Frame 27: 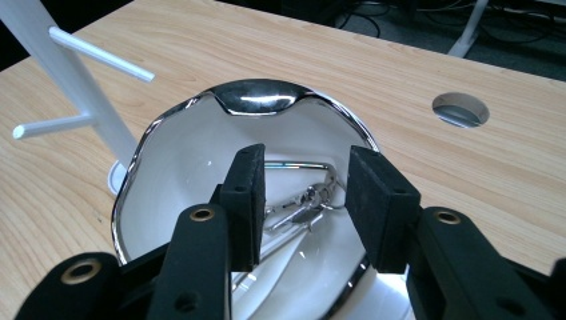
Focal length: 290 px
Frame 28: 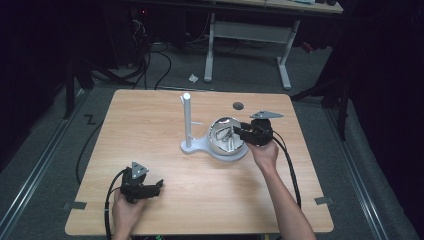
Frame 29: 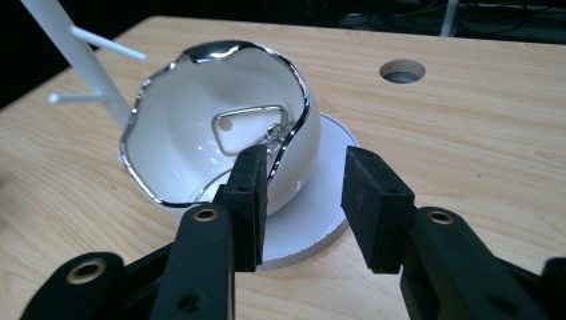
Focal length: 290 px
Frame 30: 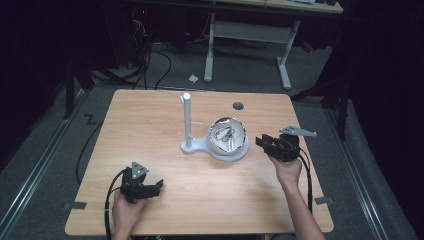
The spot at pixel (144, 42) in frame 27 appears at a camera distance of 415 mm.
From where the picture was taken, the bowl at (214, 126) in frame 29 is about 256 mm away.
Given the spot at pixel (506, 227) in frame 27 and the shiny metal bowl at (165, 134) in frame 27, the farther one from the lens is the spot at pixel (506, 227) in frame 27.
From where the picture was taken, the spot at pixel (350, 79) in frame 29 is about 342 mm away.
